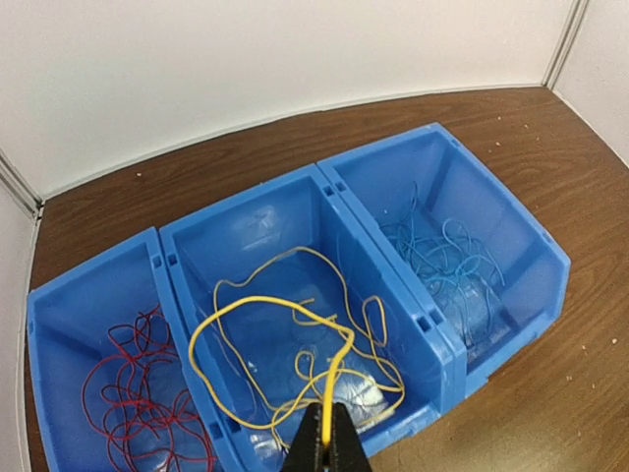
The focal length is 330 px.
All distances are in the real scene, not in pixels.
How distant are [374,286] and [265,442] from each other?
0.148 meters

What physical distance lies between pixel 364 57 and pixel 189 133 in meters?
0.322

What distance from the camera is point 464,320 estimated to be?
12.87 inches

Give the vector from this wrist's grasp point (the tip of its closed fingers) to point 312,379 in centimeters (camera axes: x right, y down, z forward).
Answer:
(-1.2, 7.3, 20.4)

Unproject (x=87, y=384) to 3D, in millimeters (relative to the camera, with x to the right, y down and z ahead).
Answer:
(-226, 133, 244)

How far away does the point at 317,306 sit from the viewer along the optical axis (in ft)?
1.112

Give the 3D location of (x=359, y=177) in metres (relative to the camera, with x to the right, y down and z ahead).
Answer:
(0.036, -0.069, 0.325)

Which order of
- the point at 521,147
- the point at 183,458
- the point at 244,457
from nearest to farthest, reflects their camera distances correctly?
the point at 244,457 < the point at 183,458 < the point at 521,147

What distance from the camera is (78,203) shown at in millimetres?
431

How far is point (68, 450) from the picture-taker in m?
0.170

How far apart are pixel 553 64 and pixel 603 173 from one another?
34.5 cm

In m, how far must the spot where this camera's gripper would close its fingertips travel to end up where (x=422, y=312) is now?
0.144

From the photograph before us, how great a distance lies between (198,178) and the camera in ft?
1.464

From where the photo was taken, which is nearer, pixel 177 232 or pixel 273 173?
pixel 177 232

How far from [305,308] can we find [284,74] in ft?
1.215

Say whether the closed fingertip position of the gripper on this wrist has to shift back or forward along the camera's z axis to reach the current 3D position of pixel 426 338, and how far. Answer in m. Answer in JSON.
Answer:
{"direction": "forward", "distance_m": 0.117}

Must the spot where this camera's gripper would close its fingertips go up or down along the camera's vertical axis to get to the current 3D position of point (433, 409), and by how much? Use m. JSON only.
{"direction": "down", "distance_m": 0.077}

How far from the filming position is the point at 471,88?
586 mm

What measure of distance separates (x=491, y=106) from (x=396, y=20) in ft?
0.833

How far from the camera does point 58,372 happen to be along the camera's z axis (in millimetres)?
212

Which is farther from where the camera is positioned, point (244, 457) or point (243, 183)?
point (243, 183)

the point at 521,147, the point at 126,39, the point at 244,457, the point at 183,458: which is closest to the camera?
the point at 244,457

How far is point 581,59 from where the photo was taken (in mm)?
533

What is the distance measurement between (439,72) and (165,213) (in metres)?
0.553

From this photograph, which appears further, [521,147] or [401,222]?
[521,147]

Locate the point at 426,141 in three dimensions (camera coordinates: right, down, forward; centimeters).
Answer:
(11.1, -11.3, 33.2)

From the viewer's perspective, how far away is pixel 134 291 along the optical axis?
10.97 inches
